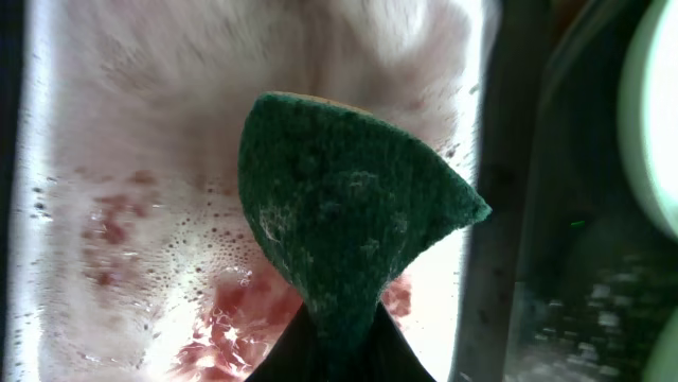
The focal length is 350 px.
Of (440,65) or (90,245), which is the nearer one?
(90,245)

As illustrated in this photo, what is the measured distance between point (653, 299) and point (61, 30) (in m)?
0.303

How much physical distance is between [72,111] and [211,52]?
2.11 inches

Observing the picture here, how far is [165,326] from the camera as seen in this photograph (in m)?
0.134

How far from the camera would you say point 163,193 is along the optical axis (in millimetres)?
131

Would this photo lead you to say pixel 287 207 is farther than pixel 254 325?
No

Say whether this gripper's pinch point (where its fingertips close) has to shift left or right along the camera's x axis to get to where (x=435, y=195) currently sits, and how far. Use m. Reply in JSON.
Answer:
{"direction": "right", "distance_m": 0.024}

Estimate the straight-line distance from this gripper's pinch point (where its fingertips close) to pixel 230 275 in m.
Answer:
0.061

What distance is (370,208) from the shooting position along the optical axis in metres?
0.077

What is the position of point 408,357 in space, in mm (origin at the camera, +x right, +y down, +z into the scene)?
(12, 30, 62)

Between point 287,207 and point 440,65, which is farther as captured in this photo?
point 440,65

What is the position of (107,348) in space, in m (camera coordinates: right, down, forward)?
(-0.089, 0.060, 0.130)

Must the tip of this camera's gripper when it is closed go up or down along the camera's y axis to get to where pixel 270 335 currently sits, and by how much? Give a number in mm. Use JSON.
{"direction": "down", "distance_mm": 26}

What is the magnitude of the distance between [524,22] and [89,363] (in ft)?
0.766

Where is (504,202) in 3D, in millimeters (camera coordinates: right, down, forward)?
(77, 5, 161)

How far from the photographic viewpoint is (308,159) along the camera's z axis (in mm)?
80

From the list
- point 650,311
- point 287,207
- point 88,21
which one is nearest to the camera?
point 287,207

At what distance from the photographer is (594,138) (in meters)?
0.175

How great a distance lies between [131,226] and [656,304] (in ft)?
0.873

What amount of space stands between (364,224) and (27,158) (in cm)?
12.5

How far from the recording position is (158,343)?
0.439 feet

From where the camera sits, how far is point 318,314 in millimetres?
76

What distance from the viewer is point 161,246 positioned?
13.2cm

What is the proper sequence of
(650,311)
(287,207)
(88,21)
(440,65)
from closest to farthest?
(287,207) < (88,21) < (440,65) < (650,311)

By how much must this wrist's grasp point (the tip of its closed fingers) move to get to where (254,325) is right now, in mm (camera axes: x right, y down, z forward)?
(-34, 21, 45)

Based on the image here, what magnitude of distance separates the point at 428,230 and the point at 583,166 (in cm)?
13.9

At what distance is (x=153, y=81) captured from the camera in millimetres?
128
